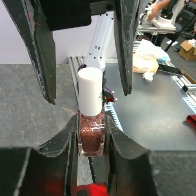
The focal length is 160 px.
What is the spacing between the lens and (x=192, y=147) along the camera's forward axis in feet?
1.730

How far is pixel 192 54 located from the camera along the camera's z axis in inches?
113.02

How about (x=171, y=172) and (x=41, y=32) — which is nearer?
(x=171, y=172)

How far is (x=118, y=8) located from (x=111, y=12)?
36.6 centimetres

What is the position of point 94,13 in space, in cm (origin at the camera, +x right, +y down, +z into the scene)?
(-0.3, -8.1, 15.2)

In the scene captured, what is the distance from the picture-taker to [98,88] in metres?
0.099

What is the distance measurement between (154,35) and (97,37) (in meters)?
1.048

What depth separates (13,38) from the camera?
66.6 centimetres

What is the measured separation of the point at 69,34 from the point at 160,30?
87.3 cm

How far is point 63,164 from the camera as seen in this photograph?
61 mm

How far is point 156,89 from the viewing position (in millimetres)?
724

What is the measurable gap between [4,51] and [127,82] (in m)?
0.752

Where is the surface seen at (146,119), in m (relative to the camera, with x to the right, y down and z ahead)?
(0.176, 0.078, 0.585)

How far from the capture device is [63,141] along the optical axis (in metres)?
0.086

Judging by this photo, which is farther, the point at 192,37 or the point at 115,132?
the point at 192,37

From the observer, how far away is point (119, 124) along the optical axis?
0.550m
